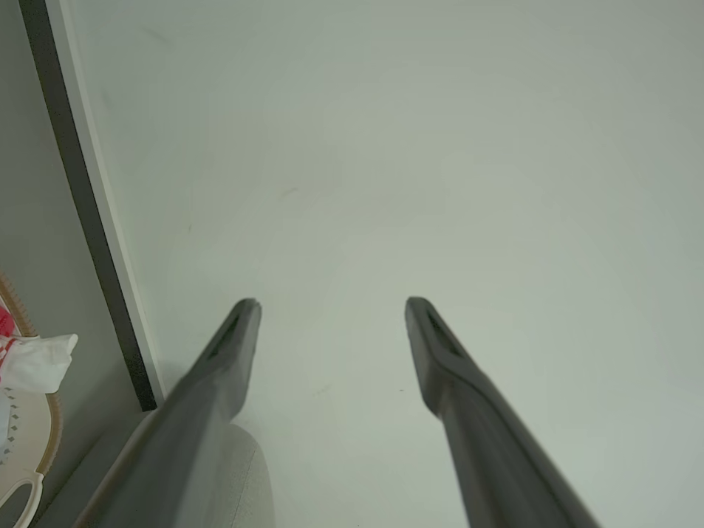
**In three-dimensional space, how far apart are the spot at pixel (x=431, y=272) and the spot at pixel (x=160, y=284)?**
50.5 centimeters

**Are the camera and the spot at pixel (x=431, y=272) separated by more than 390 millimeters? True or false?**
True

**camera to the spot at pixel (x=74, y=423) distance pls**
60.4 centimeters

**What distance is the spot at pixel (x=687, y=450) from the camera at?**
77.6 centimeters

